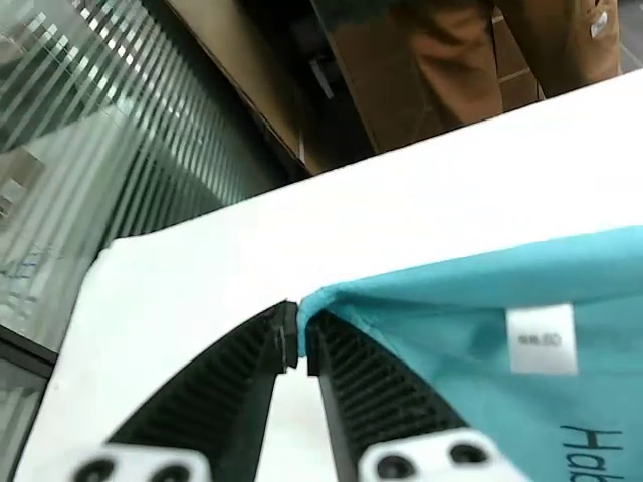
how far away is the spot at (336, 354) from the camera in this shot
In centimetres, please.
I'd say 10.6 cm.
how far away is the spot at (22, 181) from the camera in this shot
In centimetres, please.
I'd say 71.9 cm.
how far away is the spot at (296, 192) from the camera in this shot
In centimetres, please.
I'd say 58.9 cm.
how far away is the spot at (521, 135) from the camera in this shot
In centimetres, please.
I'd say 48.5 cm.
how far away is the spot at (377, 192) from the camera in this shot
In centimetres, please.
I'd say 52.7 cm.
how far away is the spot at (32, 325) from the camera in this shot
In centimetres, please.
I'd say 67.4 cm.
